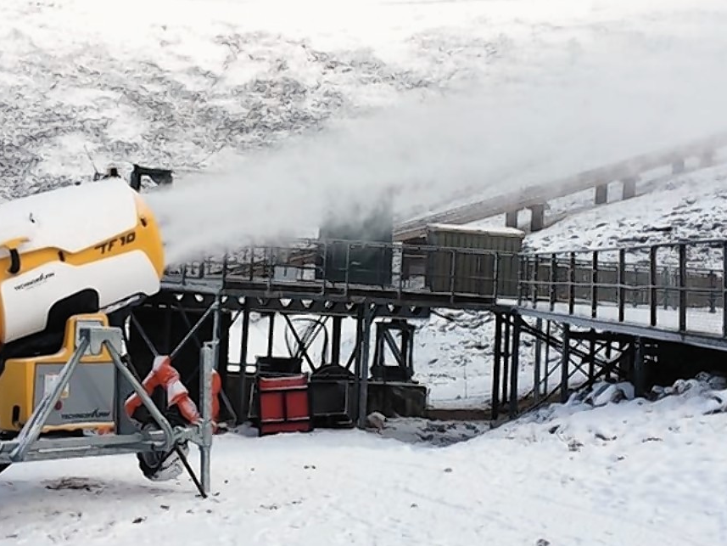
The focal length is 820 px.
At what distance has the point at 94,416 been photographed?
27.5ft

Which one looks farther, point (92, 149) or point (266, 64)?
point (266, 64)

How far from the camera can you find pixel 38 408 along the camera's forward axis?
781cm

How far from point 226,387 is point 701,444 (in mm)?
11129

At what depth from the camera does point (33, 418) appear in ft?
25.5

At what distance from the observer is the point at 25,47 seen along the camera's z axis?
254 feet

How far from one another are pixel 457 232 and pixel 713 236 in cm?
1345

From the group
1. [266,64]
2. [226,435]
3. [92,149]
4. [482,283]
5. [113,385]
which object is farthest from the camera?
[266,64]

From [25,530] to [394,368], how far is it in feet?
51.8

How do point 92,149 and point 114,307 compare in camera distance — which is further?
point 92,149

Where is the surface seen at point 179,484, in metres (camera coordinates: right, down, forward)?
(-2.18, 2.49, 9.67)

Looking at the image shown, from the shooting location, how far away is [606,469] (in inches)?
374

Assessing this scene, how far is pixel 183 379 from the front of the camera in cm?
1835

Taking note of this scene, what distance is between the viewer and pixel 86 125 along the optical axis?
62330 mm

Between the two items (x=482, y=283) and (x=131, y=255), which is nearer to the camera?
(x=131, y=255)

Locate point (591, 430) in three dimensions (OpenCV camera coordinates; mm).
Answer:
(3058, 2115, 11276)

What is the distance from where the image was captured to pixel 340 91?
66.6 metres

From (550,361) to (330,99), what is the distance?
137 feet

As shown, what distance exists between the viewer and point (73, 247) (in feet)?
27.1

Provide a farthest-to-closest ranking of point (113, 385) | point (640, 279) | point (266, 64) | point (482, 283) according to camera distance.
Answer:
point (266, 64), point (640, 279), point (482, 283), point (113, 385)

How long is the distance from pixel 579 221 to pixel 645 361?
23017 millimetres

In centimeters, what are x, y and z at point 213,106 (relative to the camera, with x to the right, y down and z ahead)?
(-1231, -1363, 6612)

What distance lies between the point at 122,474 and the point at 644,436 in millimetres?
6471
